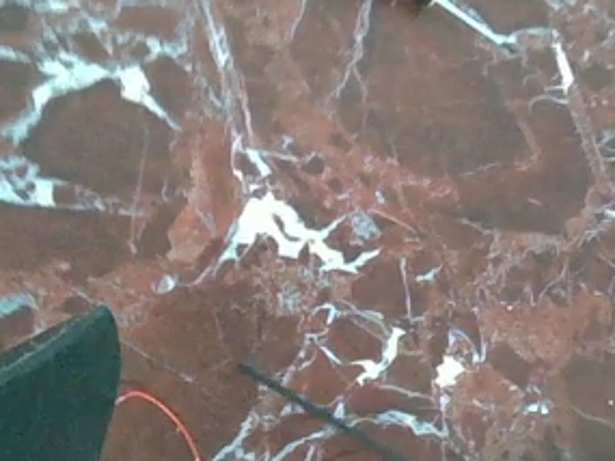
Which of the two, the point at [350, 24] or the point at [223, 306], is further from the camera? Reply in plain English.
The point at [350, 24], by depth.
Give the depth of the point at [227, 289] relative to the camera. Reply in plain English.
I'd estimate 425 mm.
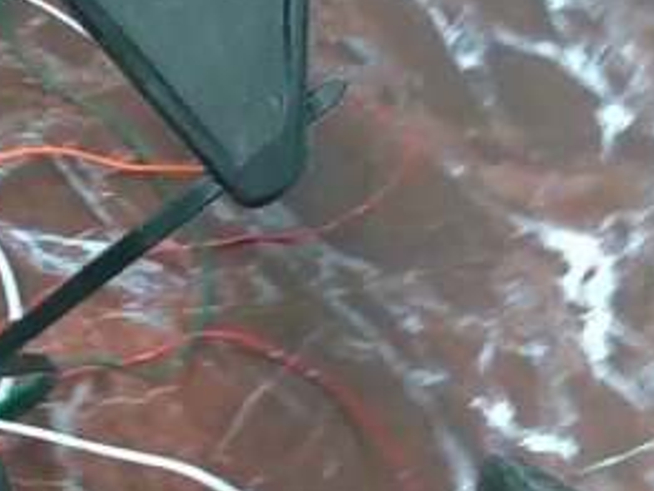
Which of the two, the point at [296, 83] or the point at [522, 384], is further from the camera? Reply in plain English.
The point at [522, 384], by depth.
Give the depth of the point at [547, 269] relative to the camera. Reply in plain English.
I'd estimate 416 mm.
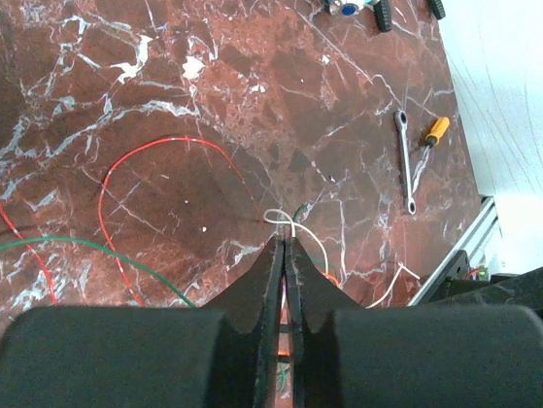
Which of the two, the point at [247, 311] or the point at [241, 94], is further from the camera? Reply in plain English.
The point at [241, 94], by depth.
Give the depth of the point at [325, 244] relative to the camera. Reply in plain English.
I'd estimate 376 mm.
